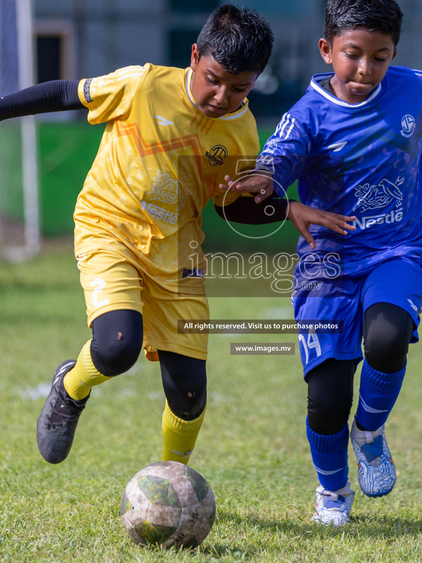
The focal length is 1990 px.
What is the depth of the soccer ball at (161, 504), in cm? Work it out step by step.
Endpoints: (120, 504), (215, 504)
Real size ≈ 30.5 cm
Size in the image = 215 - 120 = 95 px
Distance = focal length × real size / size in the image = 1990 × 30.5 / 95 = 638.9 cm
